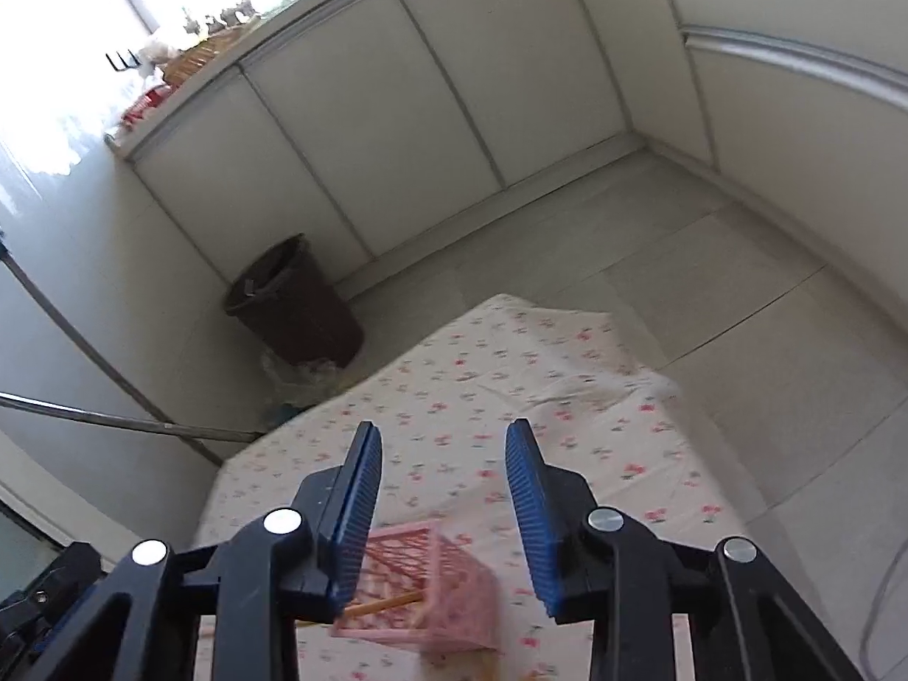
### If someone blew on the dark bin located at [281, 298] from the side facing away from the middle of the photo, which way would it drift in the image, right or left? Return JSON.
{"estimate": "right"}

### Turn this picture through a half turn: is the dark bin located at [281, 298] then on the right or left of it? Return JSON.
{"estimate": "right"}

